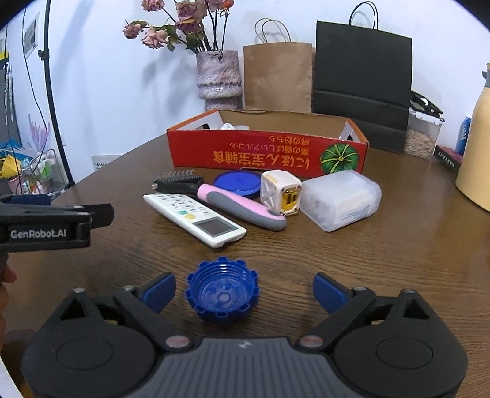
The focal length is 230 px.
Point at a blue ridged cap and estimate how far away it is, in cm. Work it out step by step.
Position in the image: (223, 290)
Opposite edges: (188, 285), (259, 294)
Size in the image = sqrt((259 - 188)**2 + (294 - 285)**2) = 72 px
Physical size ~ 5.1 cm
Depth = focal length * physical size / size in the image = 230 * 5.1 / 72 = 16.3 cm
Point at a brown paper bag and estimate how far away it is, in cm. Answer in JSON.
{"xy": [276, 69], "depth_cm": 52.2}
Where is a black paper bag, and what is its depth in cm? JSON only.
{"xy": [363, 66], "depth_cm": 40.2}
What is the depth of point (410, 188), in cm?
32.3
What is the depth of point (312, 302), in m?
0.167
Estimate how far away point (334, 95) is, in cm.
47.2
